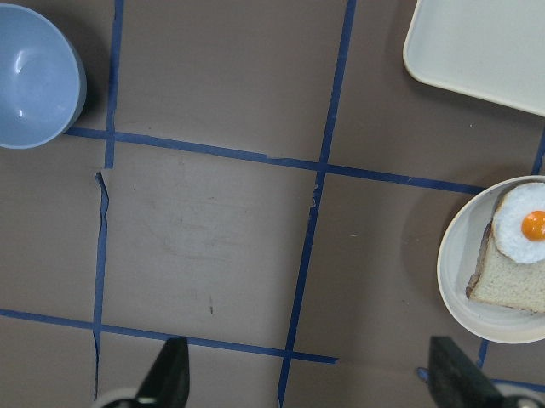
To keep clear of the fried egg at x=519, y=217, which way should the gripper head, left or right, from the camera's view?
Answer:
Left
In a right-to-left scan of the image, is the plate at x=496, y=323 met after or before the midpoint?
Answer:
Before
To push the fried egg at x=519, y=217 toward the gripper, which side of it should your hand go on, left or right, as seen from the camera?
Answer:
Right
